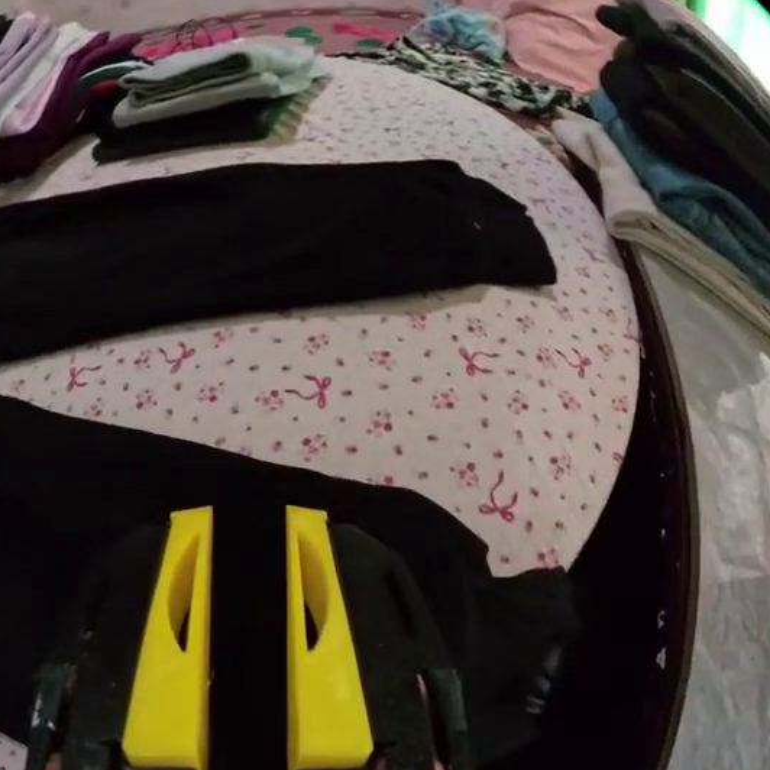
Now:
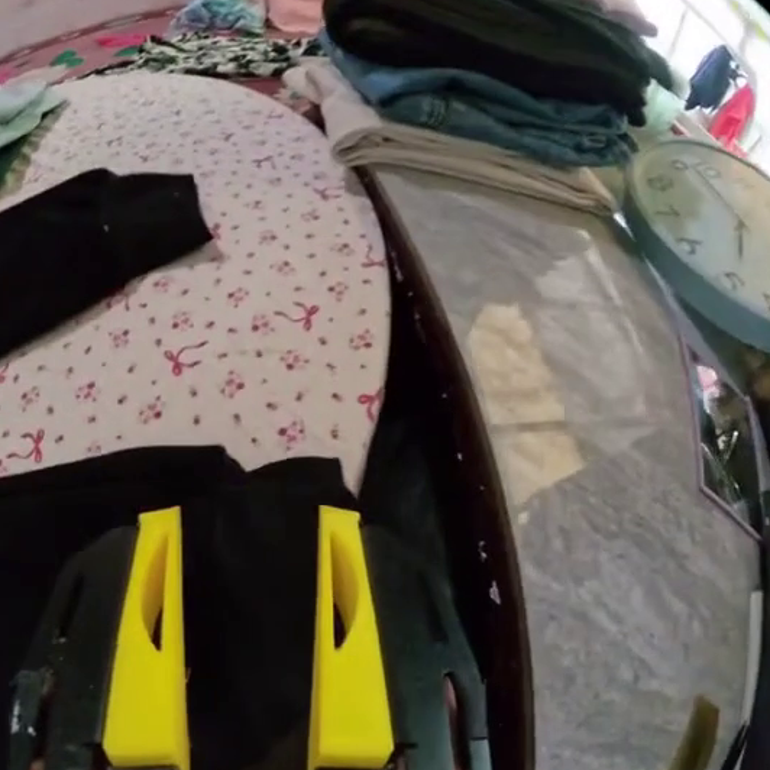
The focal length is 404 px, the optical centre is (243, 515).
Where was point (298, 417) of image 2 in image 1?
[568, 453]
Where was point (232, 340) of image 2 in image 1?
[519, 362]
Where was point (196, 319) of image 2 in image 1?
[491, 335]
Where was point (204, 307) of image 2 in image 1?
[500, 327]
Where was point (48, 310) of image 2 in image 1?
[347, 268]
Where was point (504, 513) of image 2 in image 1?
[694, 591]
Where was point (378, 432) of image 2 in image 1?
[613, 489]
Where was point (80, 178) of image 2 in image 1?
[377, 155]
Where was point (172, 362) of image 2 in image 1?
[466, 361]
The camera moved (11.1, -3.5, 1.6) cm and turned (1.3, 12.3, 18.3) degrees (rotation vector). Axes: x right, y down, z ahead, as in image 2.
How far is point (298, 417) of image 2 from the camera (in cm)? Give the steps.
In image 1: (568, 453)
Lens distortion: too large to triangulate
Estimated depth ≈ 25.0 cm
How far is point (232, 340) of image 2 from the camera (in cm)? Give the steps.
In image 1: (519, 362)
Lens distortion: too large to triangulate
Estimated depth ≈ 26.8 cm
